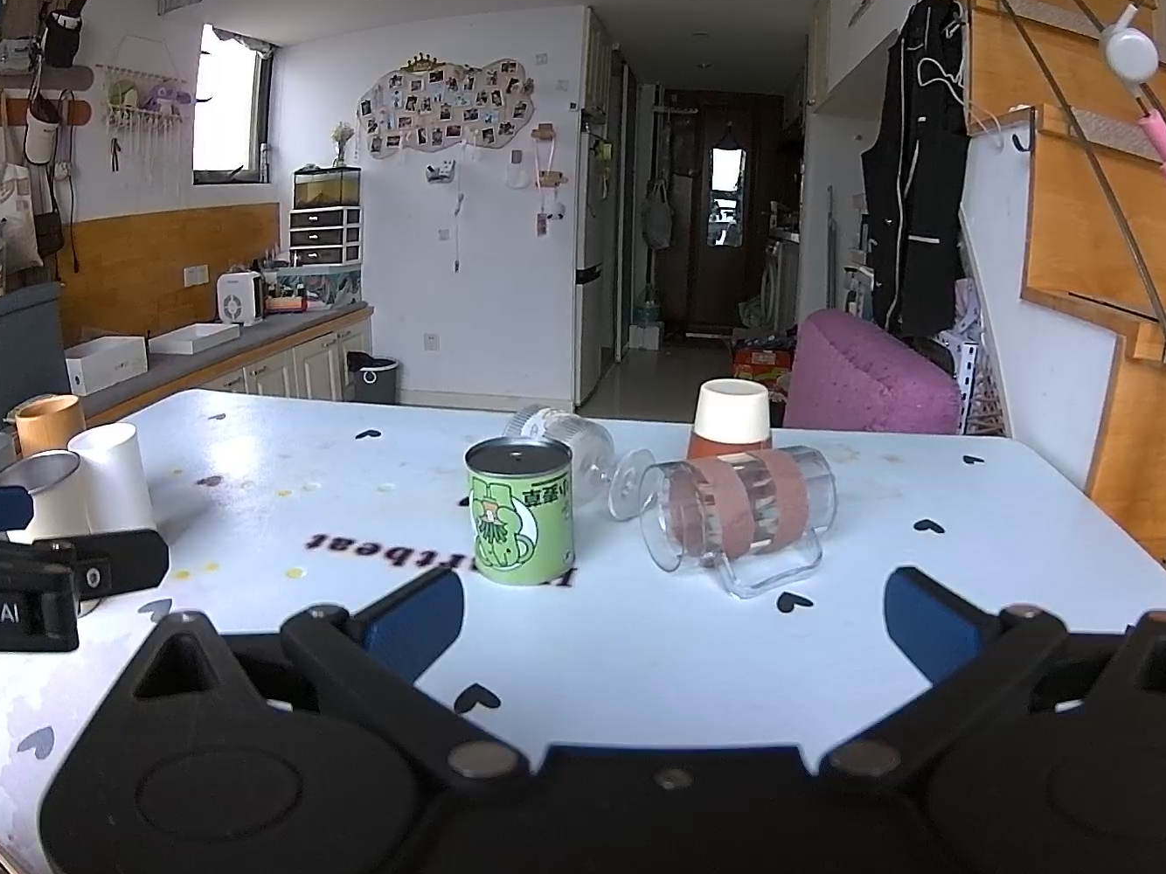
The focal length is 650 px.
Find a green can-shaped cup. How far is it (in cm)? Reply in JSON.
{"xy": [519, 509], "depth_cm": 40.5}
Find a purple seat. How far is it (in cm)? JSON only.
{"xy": [867, 374], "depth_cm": 104.5}
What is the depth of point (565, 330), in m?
3.00
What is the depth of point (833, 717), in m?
0.31
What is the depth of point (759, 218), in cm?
458.4
